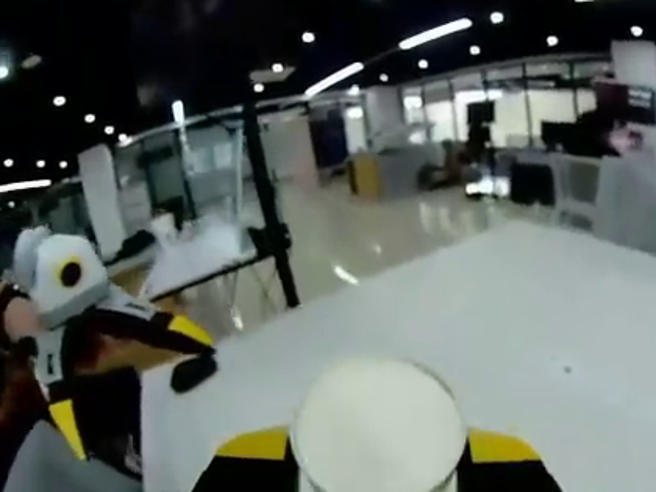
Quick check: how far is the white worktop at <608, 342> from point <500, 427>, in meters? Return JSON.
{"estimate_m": 0.259}
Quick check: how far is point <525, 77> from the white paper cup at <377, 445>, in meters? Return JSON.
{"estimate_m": 6.041}
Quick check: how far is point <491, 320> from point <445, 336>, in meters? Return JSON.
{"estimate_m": 0.093}
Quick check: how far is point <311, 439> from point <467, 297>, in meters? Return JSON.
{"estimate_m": 0.601}
